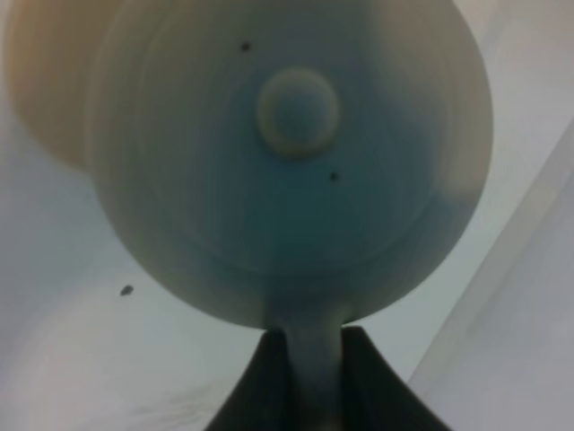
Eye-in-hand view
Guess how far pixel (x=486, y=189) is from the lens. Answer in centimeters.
43.3
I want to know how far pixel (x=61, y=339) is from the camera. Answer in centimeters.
30.3
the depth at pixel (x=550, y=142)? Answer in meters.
0.446
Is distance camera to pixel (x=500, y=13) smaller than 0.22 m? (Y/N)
N
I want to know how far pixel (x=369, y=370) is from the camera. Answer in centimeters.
9.5
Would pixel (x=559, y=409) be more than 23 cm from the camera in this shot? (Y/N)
Y
